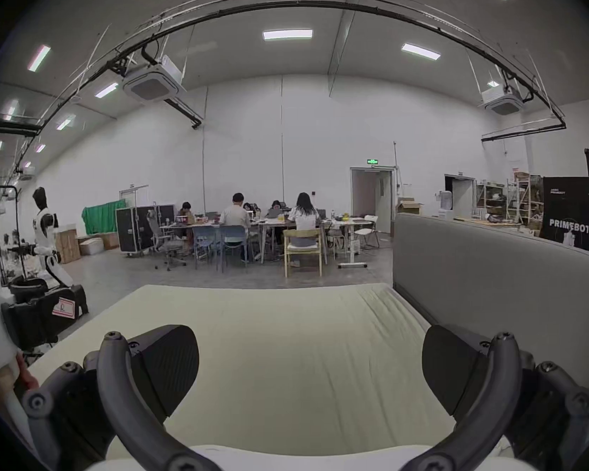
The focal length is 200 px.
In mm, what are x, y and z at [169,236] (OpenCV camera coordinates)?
(-2480, 22, 3512)

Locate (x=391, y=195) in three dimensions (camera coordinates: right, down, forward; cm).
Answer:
(319.5, -134.7, 606.5)

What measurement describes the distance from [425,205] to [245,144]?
6.334m

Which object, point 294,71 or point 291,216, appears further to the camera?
point 294,71

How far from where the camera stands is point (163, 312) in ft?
3.329

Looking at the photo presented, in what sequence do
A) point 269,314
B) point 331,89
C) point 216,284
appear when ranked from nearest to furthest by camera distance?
point 269,314 → point 216,284 → point 331,89

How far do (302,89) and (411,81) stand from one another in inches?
157.51

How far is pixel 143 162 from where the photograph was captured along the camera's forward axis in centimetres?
582.2

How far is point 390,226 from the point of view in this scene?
6232 millimetres

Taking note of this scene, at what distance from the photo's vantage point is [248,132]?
565.6 cm

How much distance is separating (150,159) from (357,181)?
7491mm

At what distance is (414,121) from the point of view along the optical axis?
5.452m

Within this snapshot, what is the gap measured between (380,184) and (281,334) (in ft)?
22.246

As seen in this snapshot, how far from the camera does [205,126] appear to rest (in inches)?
221.57

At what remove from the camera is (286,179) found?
5.879m

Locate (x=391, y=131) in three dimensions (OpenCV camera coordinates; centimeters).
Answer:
(314.2, -346.4, 556.3)

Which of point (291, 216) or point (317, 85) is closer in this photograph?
point (291, 216)

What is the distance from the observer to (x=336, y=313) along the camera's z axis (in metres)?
1.020

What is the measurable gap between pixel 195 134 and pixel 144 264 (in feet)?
14.501

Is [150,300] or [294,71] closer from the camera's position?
[150,300]

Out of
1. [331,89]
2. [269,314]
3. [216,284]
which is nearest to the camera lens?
[269,314]

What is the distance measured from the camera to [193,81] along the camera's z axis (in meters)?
4.912

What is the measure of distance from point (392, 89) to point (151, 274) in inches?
340.39
